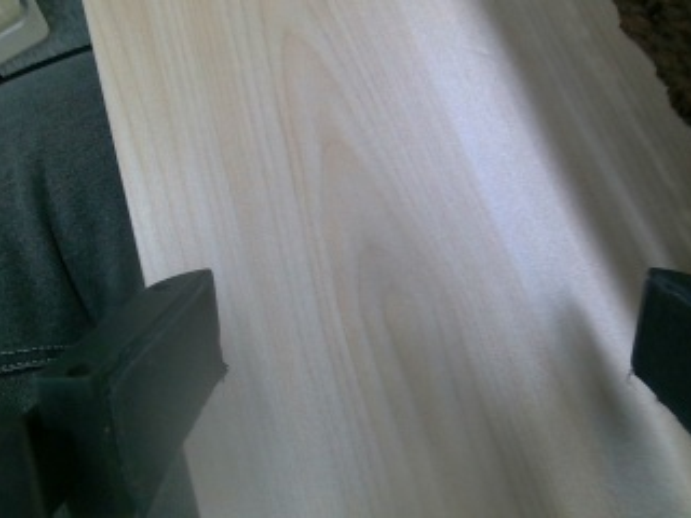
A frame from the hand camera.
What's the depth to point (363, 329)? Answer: about 134 mm
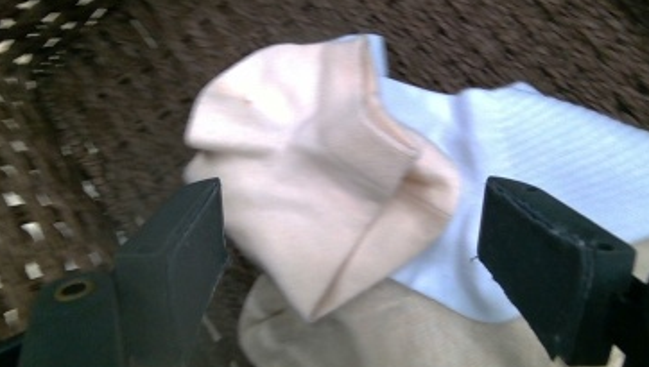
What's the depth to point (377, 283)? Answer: about 154 mm
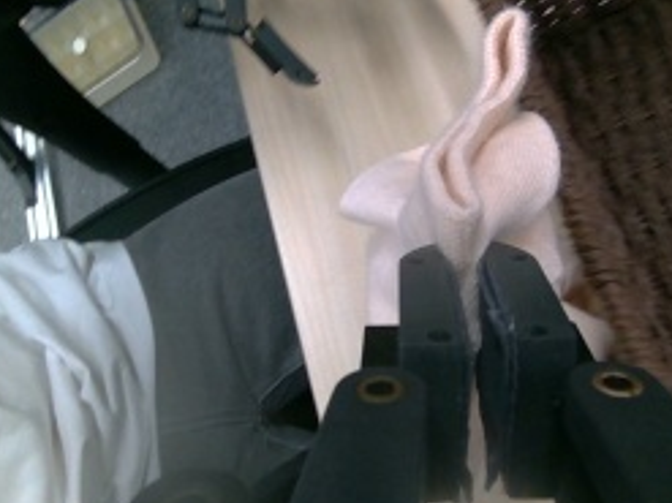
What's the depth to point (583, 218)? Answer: about 173 mm
